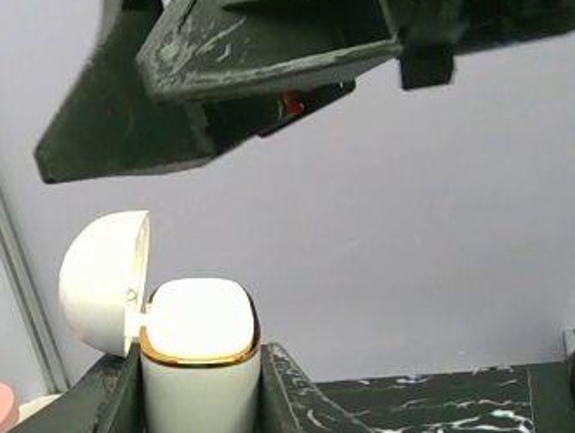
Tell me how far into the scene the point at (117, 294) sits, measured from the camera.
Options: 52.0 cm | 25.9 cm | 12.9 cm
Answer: 12.9 cm
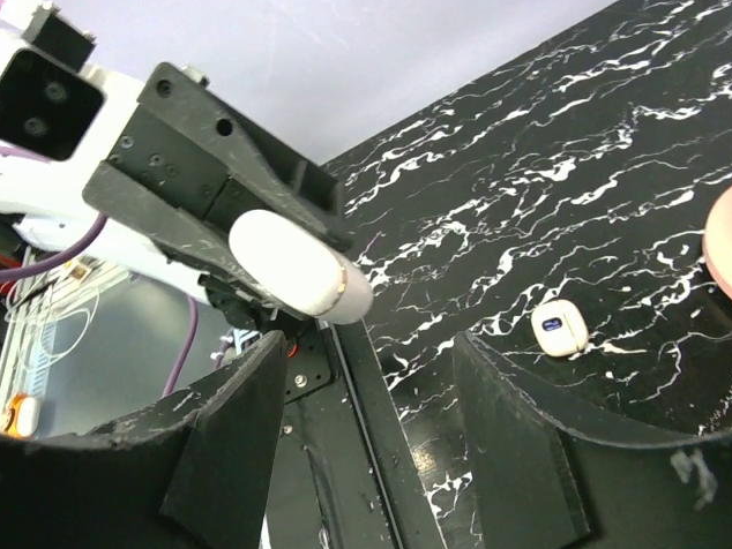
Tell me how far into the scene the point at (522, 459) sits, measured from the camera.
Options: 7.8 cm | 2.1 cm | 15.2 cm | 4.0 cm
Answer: 7.8 cm
